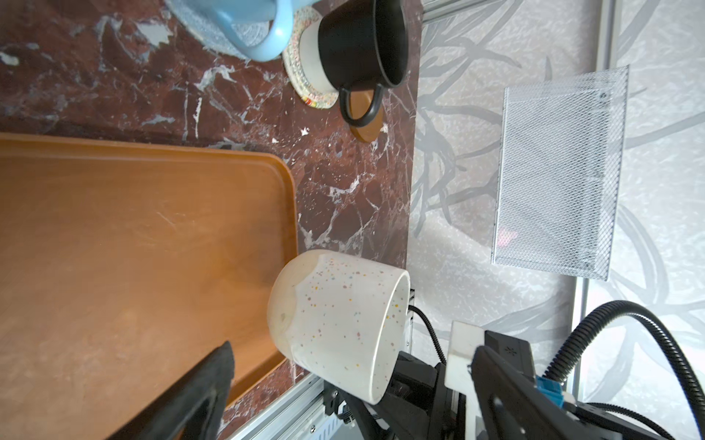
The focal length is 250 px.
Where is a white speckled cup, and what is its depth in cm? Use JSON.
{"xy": [339, 300], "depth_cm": 16.7}
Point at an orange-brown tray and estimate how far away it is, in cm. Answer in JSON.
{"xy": [148, 237], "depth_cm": 18.0}
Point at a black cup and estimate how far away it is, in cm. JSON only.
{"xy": [363, 39], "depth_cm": 23.8}
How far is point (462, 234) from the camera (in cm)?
65.8
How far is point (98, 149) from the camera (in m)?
0.153
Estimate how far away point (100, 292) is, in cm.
16.1
